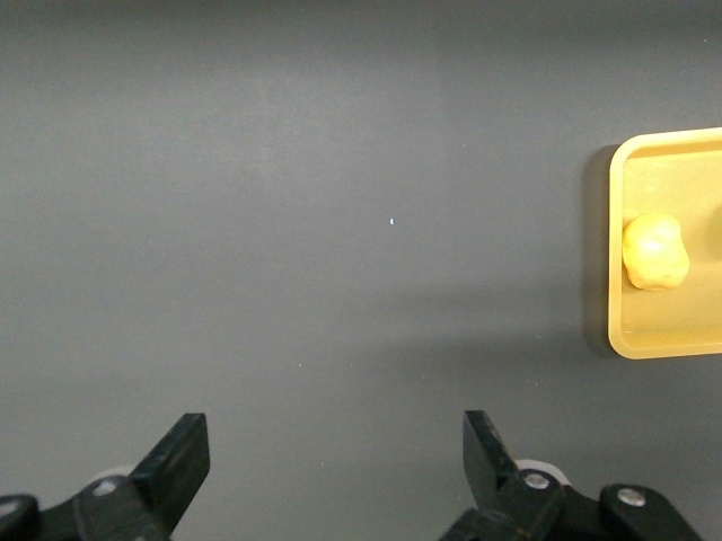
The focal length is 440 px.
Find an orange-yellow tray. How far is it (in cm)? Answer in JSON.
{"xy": [660, 171], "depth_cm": 51.3}
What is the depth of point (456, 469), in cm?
59.8
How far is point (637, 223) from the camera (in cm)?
49.3
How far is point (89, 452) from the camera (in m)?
0.609
